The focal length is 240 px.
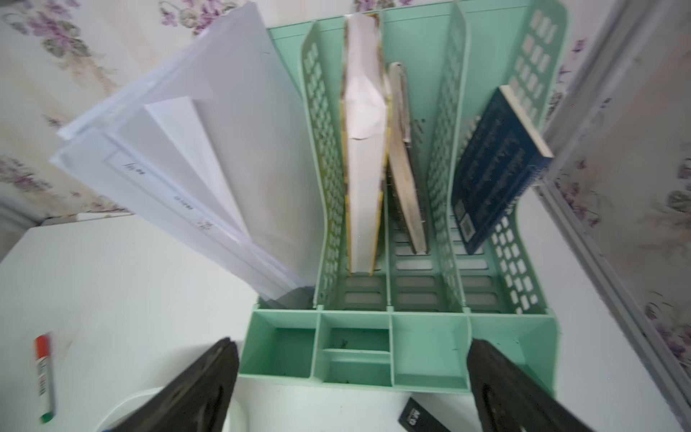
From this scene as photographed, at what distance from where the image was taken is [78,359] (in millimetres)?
377

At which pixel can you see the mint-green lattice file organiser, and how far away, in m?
[523,336], 0.283 m

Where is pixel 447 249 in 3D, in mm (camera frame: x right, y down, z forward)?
(135, 42, 320)

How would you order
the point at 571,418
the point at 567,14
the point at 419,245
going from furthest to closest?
the point at 419,245 > the point at 567,14 > the point at 571,418

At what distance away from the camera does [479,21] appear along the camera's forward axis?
0.949ft

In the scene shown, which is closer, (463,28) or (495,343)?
(463,28)

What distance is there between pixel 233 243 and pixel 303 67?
18.4 centimetres

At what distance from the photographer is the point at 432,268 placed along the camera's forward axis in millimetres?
368

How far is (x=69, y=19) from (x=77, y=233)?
16.17 inches

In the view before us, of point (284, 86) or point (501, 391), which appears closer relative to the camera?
point (501, 391)

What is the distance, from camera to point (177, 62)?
0.634 feet

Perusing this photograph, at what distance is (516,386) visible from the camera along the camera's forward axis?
0.070m

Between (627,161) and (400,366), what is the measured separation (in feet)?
1.404

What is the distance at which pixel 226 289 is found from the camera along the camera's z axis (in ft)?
1.349

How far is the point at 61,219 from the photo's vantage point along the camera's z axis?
0.574 meters

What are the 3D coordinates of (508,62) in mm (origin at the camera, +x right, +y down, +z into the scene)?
(214, -187, 316)

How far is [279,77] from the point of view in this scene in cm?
31.7

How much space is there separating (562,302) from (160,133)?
49.2 centimetres
